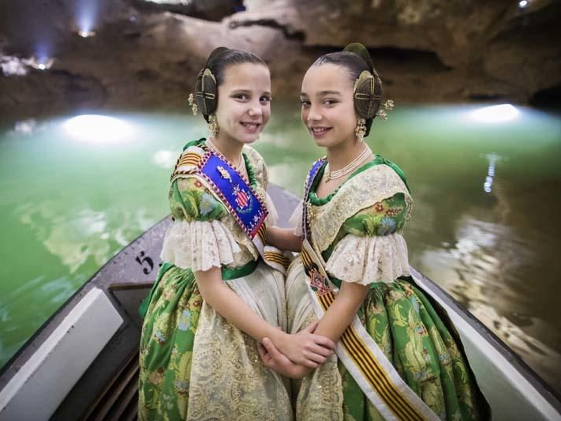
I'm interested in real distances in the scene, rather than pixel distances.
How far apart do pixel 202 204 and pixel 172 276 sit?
1.30 feet

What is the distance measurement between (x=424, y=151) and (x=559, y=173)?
1.86 metres

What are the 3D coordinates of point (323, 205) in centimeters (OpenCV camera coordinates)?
(14, -2, 130)

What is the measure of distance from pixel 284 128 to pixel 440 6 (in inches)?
209

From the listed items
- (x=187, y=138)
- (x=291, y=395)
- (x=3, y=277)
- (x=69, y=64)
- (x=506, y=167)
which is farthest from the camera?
(x=69, y=64)

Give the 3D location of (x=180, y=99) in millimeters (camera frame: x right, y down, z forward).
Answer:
(-2667, -2936, 10648)

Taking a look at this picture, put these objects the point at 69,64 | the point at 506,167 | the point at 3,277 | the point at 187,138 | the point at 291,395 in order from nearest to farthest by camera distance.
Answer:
the point at 291,395
the point at 3,277
the point at 506,167
the point at 187,138
the point at 69,64

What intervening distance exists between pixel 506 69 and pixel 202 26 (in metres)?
7.87

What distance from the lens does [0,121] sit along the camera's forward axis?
8.22 m

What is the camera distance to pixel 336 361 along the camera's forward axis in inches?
46.7

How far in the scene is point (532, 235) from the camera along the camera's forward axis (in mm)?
3992

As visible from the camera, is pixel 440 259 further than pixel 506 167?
No

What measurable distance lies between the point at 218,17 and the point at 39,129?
9628mm

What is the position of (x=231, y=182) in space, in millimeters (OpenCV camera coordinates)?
(-156, -90, 1275)

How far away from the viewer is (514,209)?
4.56 m

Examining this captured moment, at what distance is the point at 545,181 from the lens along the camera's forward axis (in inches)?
208

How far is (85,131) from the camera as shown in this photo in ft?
26.4

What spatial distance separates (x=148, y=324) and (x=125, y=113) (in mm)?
9294

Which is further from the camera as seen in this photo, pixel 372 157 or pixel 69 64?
pixel 69 64

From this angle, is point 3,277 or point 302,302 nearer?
point 302,302

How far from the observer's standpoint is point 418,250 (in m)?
3.76

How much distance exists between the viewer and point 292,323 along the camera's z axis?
1.37m

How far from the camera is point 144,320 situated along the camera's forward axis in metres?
1.41
